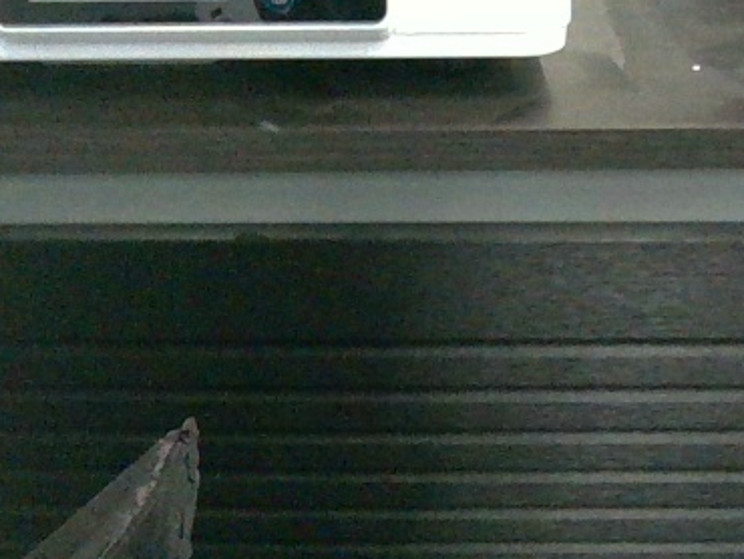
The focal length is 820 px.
how much to nudge the hand left or right for the checkout at [431, 435]
left 18 mm
Tell me how much farther the gripper must advance to line up with the checkout at [431, 435].
A: 350 mm
B: 167 mm
C: 242 mm
B
